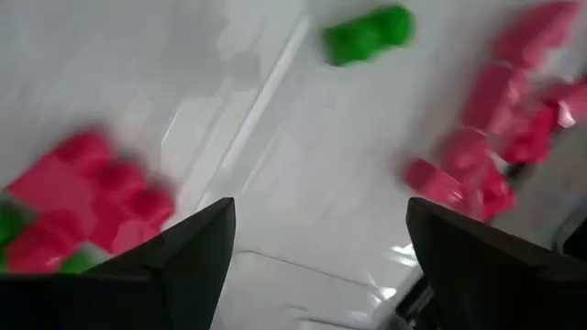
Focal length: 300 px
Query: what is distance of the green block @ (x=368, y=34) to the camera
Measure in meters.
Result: 0.221 m.
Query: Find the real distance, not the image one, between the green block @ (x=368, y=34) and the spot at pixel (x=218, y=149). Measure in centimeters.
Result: 15.6 cm.
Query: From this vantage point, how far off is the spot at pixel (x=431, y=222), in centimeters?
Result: 9.1 cm.
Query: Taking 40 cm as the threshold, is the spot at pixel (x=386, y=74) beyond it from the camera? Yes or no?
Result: No.
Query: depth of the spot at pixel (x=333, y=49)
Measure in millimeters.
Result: 246 mm.
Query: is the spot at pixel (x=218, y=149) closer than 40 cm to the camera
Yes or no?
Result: Yes.
